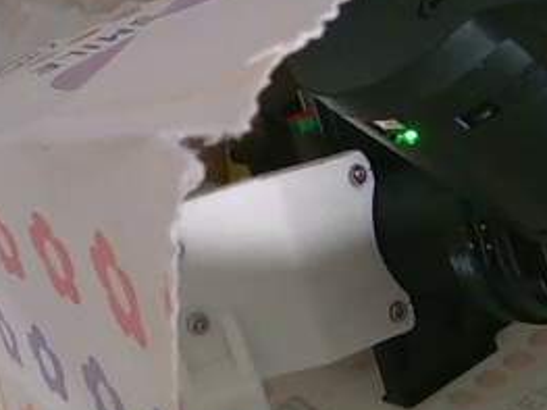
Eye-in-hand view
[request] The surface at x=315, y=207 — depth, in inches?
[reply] 8.7
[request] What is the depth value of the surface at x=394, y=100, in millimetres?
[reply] 126
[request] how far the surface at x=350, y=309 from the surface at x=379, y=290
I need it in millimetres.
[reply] 11
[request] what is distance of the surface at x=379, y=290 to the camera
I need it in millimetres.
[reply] 231
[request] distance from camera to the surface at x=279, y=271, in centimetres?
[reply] 21.6
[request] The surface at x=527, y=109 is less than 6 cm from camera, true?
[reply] no
